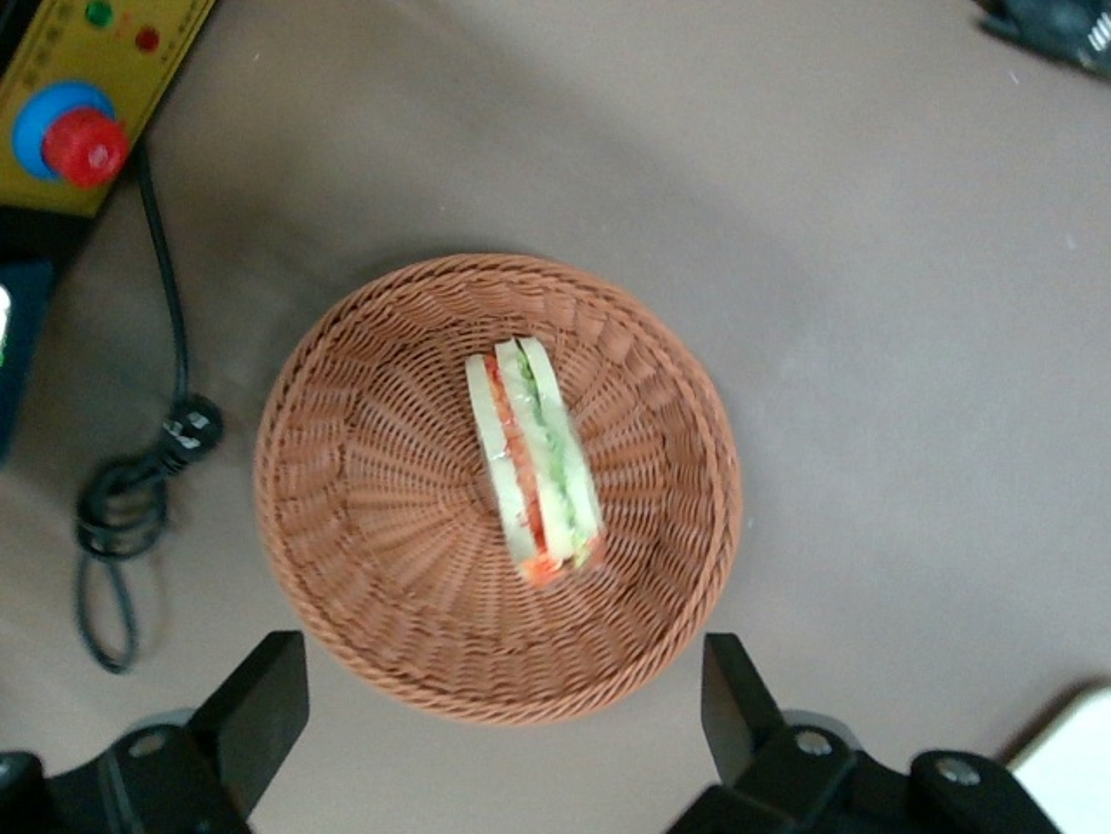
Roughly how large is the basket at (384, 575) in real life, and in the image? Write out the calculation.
Actual span ~ 29.5 cm
Edges: (256, 489), (740, 489)
Span in the image = 740 - 256 = 484 px
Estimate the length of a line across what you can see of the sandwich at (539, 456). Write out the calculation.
Actual span ~ 5.0 cm
Edges: (489, 471), (579, 446)
Span in the image = sqrt((579 - 489)**2 + (471 - 446)**2) = 93 px
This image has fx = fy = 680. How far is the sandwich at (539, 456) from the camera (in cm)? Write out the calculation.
Depth = focal length * actual span / span in the image = 680 * 5.0 / 93 = 36.6 cm
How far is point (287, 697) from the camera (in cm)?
13.8
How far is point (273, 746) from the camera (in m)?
0.131
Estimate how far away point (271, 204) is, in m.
0.435
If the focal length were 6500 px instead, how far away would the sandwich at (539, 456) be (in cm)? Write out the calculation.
Depth = focal length * actual span / span in the image = 6500 * 5.0 / 93 = 349.5 cm
